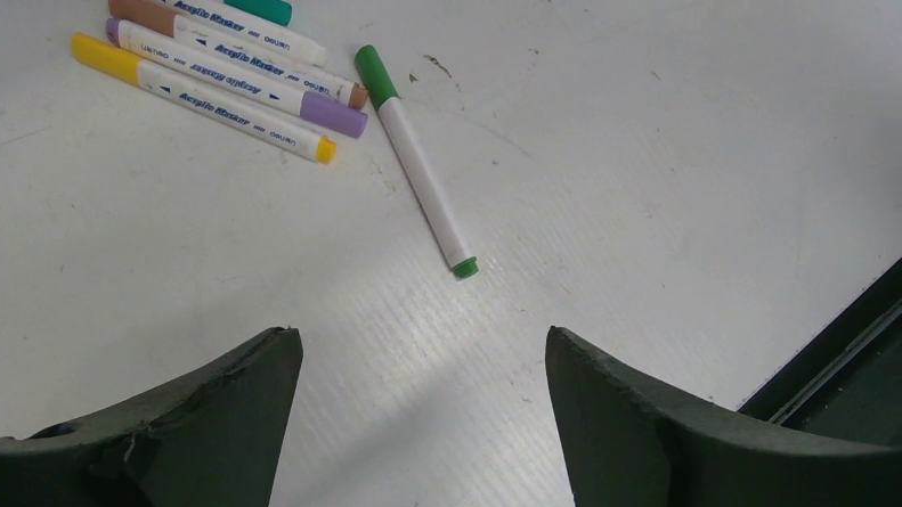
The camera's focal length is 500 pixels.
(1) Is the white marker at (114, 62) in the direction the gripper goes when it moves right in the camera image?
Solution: no
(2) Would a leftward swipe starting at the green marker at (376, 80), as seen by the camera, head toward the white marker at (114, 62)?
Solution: yes
